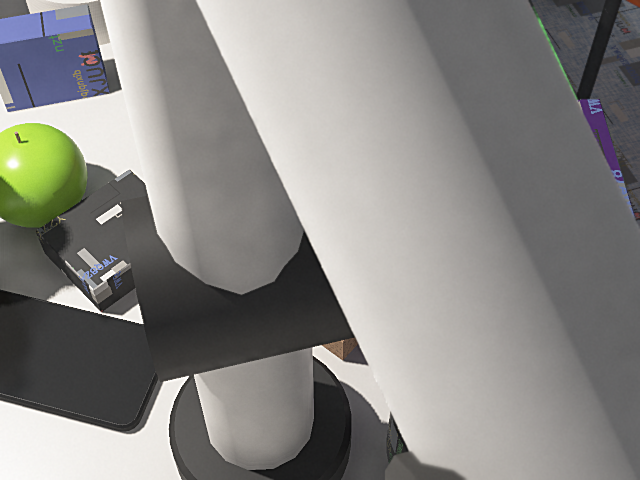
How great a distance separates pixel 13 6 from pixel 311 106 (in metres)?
0.749

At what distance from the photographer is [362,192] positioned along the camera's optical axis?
179 millimetres

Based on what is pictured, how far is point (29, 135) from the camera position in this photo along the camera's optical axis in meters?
0.656

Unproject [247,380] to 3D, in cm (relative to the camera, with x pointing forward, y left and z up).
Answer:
(45.4, 3.6, -7.0)

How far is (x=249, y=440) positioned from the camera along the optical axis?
1.679ft

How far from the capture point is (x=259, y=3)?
0.183 metres

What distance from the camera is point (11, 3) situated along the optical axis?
85.1 centimetres

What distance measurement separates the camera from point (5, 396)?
60.5 centimetres

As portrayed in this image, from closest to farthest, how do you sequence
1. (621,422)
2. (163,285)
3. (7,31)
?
1. (621,422)
2. (163,285)
3. (7,31)

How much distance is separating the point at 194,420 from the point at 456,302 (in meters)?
0.416

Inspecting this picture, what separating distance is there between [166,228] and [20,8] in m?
0.561

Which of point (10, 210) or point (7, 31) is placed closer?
point (10, 210)

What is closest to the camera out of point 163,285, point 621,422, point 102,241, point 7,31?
point 621,422

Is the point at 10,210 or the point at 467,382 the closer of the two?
the point at 467,382

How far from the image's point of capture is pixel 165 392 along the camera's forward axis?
0.615 meters

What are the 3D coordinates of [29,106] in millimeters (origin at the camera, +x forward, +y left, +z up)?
(768, 244, 112)

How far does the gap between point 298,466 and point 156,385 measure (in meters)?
0.126

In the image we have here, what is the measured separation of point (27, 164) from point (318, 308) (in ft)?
1.076

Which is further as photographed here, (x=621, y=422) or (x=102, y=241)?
(x=102, y=241)

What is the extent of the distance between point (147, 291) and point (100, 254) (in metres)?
0.274

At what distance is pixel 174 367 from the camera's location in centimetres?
40.4

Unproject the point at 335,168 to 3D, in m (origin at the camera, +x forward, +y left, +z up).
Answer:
(0.181, -0.003, 0.014)

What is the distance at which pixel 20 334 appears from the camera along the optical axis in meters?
0.632
